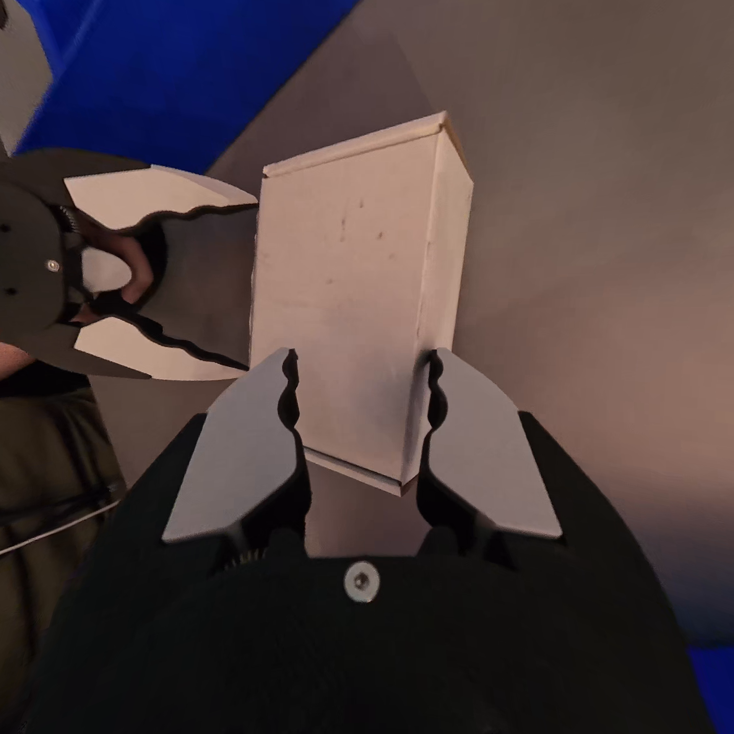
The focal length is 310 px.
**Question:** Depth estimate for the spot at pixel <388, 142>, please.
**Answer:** approximately 133 mm

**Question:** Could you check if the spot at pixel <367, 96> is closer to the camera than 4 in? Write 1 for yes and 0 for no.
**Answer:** 0

